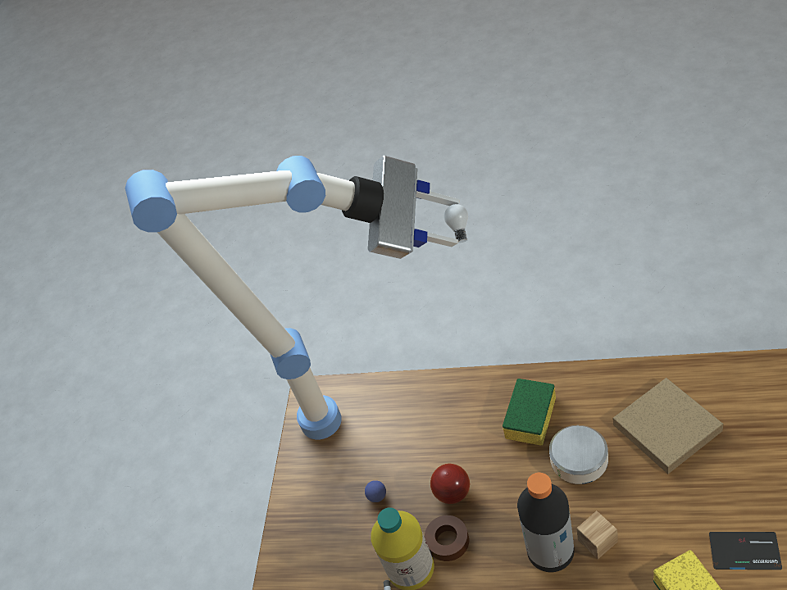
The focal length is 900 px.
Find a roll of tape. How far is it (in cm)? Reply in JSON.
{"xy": [452, 548], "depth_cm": 127.3}
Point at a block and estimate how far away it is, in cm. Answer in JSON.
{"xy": [597, 534], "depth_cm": 122.2}
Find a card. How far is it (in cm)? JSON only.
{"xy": [745, 551], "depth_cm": 120.4}
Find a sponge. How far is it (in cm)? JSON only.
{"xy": [529, 411], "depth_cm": 137.5}
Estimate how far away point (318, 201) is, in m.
1.18
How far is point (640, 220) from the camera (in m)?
2.83
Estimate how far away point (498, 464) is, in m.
1.37
